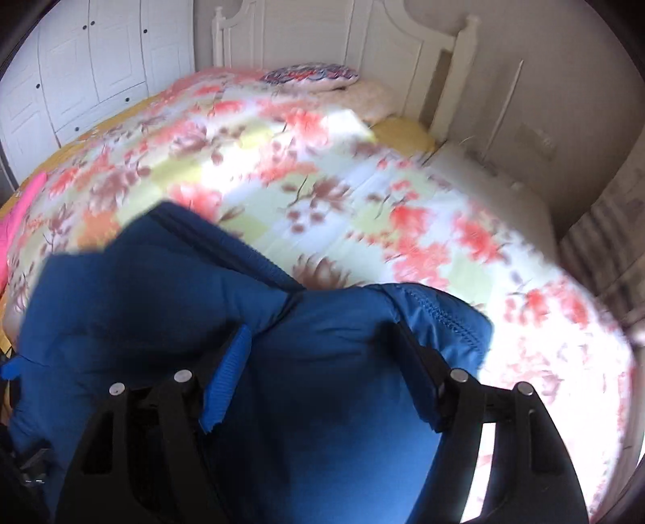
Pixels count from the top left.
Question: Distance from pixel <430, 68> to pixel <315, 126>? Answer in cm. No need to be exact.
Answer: Around 75 centimeters

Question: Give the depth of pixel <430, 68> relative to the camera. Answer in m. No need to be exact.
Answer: Around 0.66 meters

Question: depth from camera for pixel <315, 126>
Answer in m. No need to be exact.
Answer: Around 0.34 meters

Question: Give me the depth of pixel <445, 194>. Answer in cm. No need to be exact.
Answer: Around 31 centimeters

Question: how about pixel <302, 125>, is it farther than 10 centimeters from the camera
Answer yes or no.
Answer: Yes

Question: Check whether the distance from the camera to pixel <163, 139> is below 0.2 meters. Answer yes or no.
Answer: No

